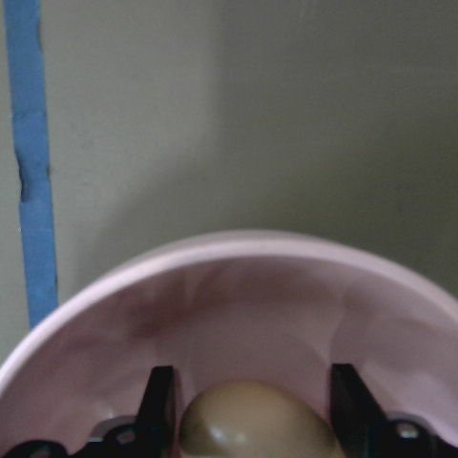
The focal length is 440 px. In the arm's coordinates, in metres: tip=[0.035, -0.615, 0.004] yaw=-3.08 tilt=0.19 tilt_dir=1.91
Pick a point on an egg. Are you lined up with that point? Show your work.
Egg: pixel (244, 419)
Where the gripper would land: (250, 388)
Error right in the image ≈ -0.005 m
Error up in the image ≈ 0.007 m (measured parallel to the ground, though from here the point appears below the landing spot)
Image right, in the arm's axes = (cos(yaw), sin(yaw)) = (cos(-3.08), sin(-3.08)) = (-0.998, -0.062)
Image up, in the arm's axes = (-sin(yaw), cos(yaw)) = (0.062, -0.998)
Move = error right · image right + error up · image up = -0.005 · (-0.998, -0.062) + 0.007 · (0.062, -0.998) = (0.005, -0.007) m
Target = tip + move = (0.035, -0.615) + (0.005, -0.007) = (0.040, -0.622) m
Distance to move = √(0.005² + (-0.007)²) = 0.009 m
Lined up (within 0.02 m)? 0.009 < 0.02, so yes
